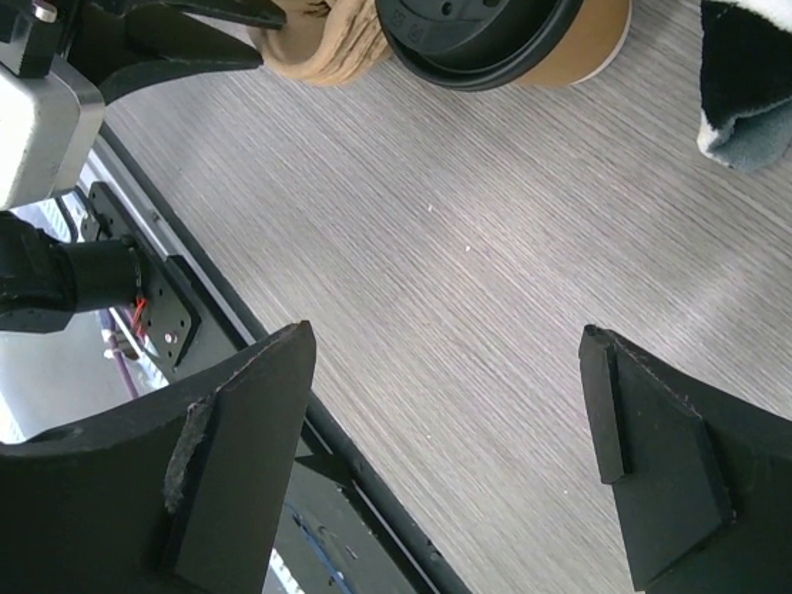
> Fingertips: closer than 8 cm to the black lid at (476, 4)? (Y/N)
N
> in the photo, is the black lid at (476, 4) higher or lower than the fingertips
higher
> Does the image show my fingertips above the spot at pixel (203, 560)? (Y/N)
Y
